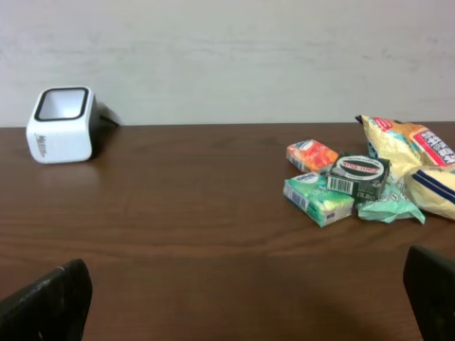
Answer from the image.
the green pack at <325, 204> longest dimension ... 7.7 cm
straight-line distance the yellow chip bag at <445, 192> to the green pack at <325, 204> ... 13.3 cm
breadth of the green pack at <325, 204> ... 4.1 cm
